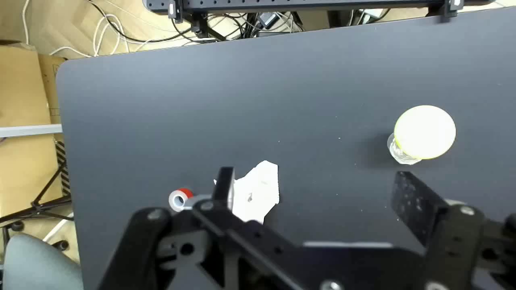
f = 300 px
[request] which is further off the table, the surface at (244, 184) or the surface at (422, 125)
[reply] surface at (422, 125)
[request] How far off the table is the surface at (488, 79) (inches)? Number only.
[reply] 0.0
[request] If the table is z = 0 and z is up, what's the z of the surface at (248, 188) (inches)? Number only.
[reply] 1.3
